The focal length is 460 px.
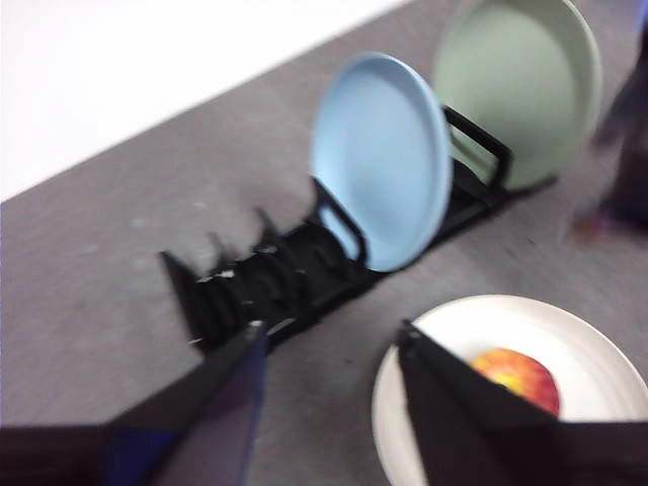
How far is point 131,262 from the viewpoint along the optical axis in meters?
0.57

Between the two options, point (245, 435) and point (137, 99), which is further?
point (137, 99)

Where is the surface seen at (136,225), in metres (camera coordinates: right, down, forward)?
(-0.257, -0.025, 0.606)

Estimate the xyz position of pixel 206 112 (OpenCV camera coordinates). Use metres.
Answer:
(-0.201, -0.209, 0.736)

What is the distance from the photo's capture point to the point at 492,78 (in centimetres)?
49.2

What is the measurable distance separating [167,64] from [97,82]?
103 millimetres

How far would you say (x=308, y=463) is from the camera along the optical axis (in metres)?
0.38

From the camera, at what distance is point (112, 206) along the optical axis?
0.64 meters

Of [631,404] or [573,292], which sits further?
[573,292]

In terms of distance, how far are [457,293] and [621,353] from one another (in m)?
0.14

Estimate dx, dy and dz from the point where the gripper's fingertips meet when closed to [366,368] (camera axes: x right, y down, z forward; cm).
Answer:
(3.1, 8.7, 28.9)

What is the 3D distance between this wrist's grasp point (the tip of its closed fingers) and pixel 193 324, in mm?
292

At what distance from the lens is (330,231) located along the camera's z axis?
1.629 ft

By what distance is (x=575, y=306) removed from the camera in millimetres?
415

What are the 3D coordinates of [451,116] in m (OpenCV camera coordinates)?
(0.131, -0.140, 0.507)

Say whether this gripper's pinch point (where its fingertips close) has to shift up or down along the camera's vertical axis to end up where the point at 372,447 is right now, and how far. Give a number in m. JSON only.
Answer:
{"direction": "down", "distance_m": 0.140}

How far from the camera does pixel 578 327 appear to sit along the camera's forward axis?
38.5 cm

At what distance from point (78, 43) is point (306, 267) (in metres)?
0.46

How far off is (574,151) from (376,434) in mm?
304

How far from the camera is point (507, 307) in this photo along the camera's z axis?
40.7 cm

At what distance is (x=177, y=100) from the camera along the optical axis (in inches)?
29.24

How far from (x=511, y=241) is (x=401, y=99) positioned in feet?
0.61

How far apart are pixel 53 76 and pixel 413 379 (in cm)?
71.0

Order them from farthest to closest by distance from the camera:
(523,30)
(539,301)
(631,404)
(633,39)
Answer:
(633,39)
(523,30)
(539,301)
(631,404)

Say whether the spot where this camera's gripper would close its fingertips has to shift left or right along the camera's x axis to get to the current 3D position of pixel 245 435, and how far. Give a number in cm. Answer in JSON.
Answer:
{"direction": "left", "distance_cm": 2.0}

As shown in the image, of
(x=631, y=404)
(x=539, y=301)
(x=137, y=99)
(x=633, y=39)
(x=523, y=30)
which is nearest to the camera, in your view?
(x=631, y=404)
